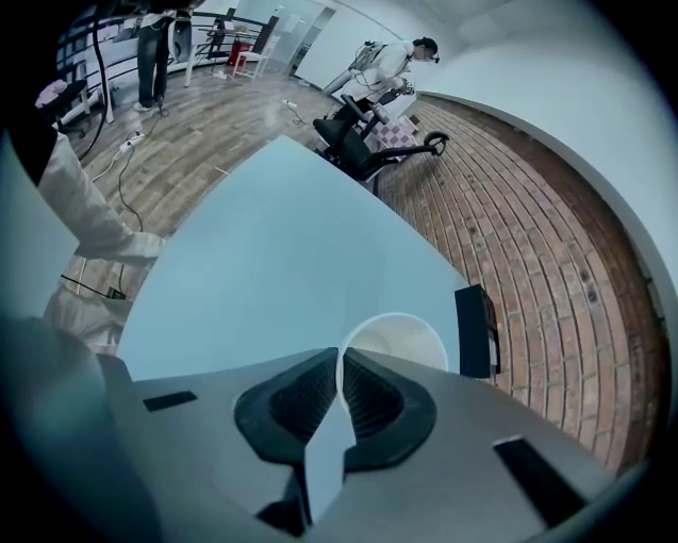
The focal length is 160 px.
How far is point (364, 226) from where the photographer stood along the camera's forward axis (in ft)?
0.979

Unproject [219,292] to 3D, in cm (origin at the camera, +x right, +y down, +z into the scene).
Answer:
(-12.7, 2.2, 14.8)

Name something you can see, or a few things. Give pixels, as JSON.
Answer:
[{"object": "paper cup", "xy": [398, 341]}]

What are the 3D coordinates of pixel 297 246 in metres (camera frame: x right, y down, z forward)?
(-0.057, -0.034, 0.213)

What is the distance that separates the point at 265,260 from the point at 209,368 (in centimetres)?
13.5

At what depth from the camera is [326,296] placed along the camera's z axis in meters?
0.213

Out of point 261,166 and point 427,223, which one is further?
point 427,223

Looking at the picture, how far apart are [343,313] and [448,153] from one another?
151.1cm

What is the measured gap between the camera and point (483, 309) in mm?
334

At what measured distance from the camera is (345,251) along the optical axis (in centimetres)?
25.5

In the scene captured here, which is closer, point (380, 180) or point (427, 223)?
point (427, 223)

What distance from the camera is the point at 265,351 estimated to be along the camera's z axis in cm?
15.5

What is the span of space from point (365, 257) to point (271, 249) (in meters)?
0.155

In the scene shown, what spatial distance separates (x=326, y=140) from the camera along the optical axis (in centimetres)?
98.9

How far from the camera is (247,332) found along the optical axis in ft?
0.496

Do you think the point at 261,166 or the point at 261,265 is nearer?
the point at 261,265

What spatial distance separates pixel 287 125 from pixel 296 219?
2.127 meters

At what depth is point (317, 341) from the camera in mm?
188
